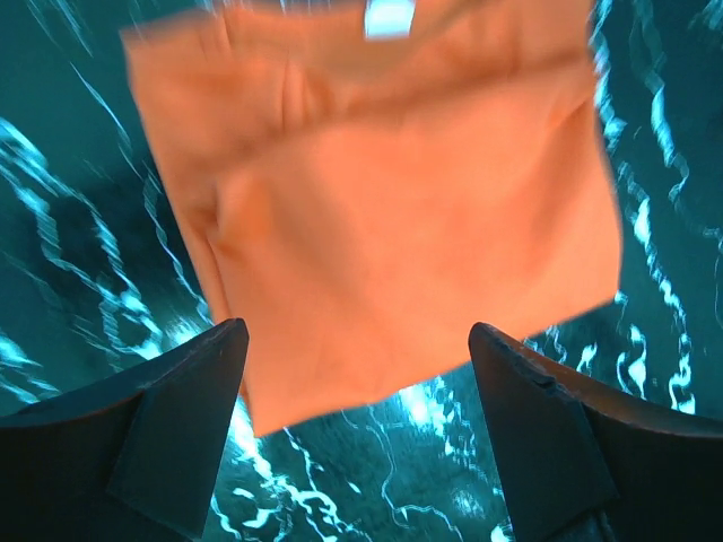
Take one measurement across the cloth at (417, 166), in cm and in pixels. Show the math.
Actual size ≈ 23.9 cm
Endpoints: (183, 236), (596, 114)
Size in the image = √((596 − 183)² + (236 − 114)²) = 431 px
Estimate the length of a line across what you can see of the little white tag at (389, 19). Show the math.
Actual size ≈ 2.6 cm
Endpoints: (365, 19), (411, 19)
Size in the image = 411 − 365 = 46 px
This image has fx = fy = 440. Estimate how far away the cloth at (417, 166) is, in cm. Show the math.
Depth = focal length × actual size ÷ size in the image = 440 × 23.9 ÷ 431 = 24.4 cm
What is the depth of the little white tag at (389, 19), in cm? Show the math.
Depth = focal length × actual size ÷ size in the image = 440 × 2.6 ÷ 46 = 24.9 cm
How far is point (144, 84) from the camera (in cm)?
21.6
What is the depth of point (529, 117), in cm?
23.9
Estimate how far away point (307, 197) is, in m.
0.215
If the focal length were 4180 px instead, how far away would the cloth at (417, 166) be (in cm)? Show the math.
Depth = focal length × actual size ÷ size in the image = 4180 × 23.9 ÷ 431 = 231.8 cm
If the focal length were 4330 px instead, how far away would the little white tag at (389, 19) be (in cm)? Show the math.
Depth = focal length × actual size ÷ size in the image = 4330 × 2.6 ÷ 46 = 244.7 cm
